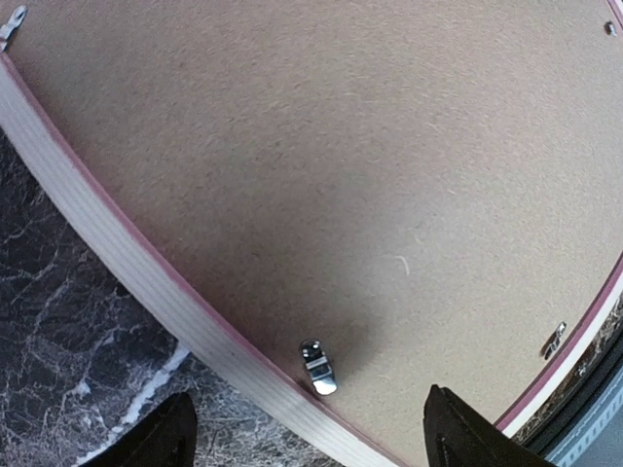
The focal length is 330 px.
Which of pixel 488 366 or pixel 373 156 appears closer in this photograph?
pixel 373 156

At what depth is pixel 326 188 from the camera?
0.361ft

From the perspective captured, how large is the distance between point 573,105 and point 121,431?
276 millimetres

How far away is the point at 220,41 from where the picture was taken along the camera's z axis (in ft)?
0.323

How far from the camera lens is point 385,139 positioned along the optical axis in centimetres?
11.1

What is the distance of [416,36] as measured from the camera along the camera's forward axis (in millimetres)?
107

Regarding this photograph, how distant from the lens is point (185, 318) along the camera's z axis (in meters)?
0.098

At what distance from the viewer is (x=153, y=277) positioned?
95 mm

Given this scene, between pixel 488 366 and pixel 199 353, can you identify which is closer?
pixel 199 353

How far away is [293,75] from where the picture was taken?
0.104 metres

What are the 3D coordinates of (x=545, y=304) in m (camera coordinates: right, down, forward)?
(0.123, 0.035, 0.136)

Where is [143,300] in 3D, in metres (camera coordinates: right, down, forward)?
(-0.050, 0.021, 0.096)

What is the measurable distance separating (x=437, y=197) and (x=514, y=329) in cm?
8.0

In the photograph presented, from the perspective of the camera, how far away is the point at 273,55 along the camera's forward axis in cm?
10.2

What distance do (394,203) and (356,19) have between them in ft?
0.229

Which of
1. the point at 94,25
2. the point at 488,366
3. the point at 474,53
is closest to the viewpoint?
the point at 94,25

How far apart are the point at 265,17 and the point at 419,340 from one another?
0.443 ft

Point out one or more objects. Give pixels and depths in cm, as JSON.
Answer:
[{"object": "small metal clip", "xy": [318, 368], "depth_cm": 11.6}]
